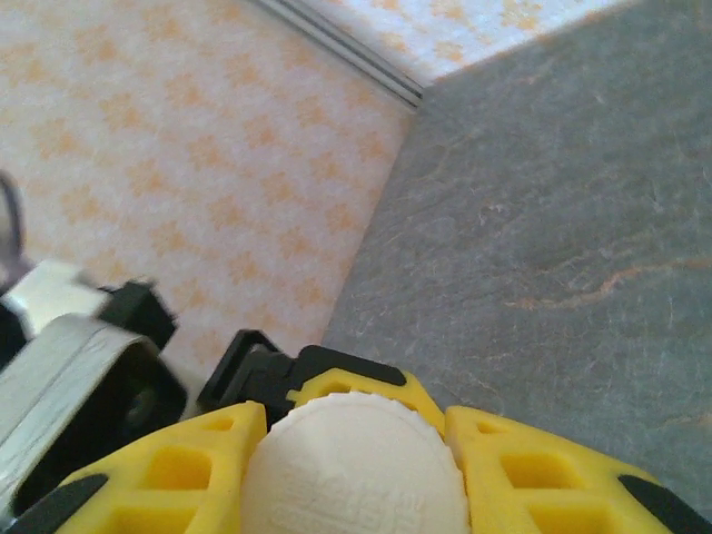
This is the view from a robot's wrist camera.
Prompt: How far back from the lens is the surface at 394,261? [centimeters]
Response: 62.5

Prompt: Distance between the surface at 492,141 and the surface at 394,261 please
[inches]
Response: 8.2

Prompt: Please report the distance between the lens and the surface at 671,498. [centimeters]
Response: 5.9

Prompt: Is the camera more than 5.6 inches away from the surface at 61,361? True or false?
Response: False.

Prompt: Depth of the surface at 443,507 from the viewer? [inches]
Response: 2.7

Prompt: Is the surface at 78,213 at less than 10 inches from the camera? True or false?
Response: False.

